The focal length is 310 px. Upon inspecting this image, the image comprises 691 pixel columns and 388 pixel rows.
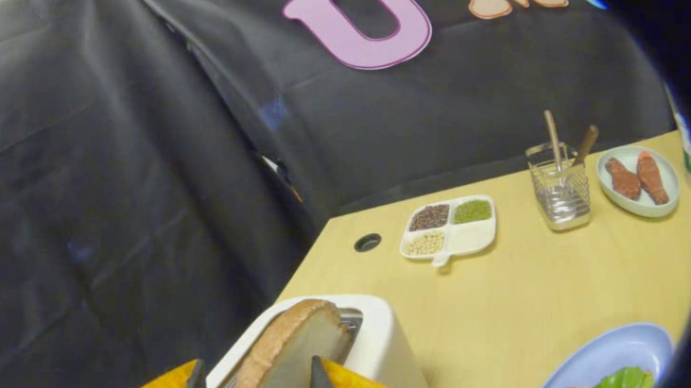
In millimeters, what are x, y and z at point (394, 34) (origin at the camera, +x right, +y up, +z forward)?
(157, 469, 692)

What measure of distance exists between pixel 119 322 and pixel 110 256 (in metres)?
0.17

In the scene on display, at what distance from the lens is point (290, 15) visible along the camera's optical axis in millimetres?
748

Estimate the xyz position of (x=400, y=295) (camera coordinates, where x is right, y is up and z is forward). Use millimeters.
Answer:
(89, -170, 441)

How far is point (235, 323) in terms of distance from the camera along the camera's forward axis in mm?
710

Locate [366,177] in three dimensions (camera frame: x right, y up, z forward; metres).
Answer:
(0.063, 0.055, 0.910)

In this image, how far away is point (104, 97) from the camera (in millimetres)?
589

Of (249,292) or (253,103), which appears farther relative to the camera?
(253,103)

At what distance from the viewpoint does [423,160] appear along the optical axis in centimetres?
83.1

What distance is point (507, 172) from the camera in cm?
73.3

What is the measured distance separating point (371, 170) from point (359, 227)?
238 millimetres

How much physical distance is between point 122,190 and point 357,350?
0.68m

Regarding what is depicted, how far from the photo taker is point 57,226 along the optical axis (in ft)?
1.40

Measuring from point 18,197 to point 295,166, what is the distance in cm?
74.6

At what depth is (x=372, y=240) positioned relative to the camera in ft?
2.12

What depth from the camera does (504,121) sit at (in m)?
0.69

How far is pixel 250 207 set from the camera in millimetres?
843

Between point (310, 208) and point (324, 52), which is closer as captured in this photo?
point (324, 52)

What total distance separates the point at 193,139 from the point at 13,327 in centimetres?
71.6

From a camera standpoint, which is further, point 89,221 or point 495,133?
point 495,133

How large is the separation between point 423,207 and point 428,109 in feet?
1.01

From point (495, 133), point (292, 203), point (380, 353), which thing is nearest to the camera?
point (380, 353)

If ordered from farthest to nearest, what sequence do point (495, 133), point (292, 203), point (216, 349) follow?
point (292, 203) → point (495, 133) → point (216, 349)
